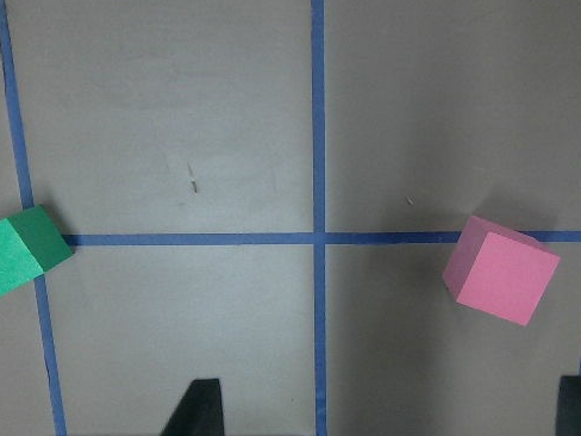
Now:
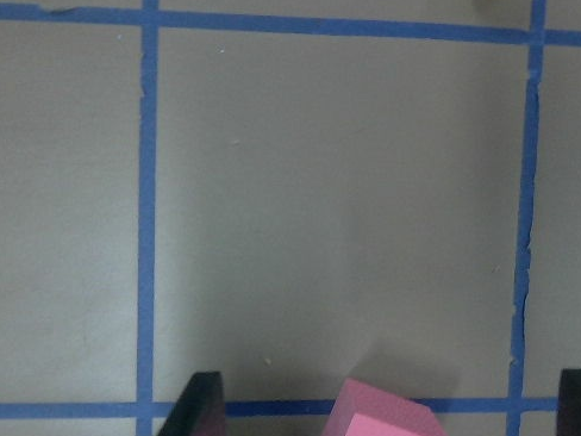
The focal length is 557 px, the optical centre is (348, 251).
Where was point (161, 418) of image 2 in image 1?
[331, 244]
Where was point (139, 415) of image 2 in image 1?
[316, 242]
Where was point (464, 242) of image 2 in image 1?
[568, 105]
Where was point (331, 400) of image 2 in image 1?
[458, 232]
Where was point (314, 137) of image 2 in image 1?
[450, 20]
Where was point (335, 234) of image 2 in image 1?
[464, 100]
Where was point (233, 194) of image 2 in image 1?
[385, 70]
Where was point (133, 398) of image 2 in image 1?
[311, 229]
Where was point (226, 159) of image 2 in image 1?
[380, 40]
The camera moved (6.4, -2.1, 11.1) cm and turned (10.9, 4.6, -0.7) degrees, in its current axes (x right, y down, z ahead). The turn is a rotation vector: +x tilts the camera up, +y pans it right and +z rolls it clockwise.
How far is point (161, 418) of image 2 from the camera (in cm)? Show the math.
Same point in image 1: (331, 244)
Lens distortion: small
With the camera's turn undone = (331, 244) rotated by (-10.9, -4.6, 0.7) degrees = (285, 351)
Parallax in x = 285 − 161 = 124 px
Pixels from centre = 285 − 348 = -63 px
Depth = (focal length × move right − pixels from centre × move ahead) / parallax = (557 × 6.4 − (-63) × 11.1) / 124 = (3564.8 − (-699.3)) / 124 = 4264.1 / 124 = 34.4 cm
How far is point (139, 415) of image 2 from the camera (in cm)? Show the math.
Same point in image 1: (316, 242)
Lens distortion: small
With the camera's turn undone = (316, 242) rotated by (-10.9, -4.6, 0.7) degrees = (269, 349)
Parallax in x = 269 − 139 = 130 px
Pixels from centre = 269 − 348 = -79 px
Depth = (focal length × move right − pixels from centre × move ahead) / parallax = (557 × 6.4 − (-79) × 11.1) / 130 = (3564.8 − (-876.9)) / 130 = 4441.7 / 130 = 34.2 cm
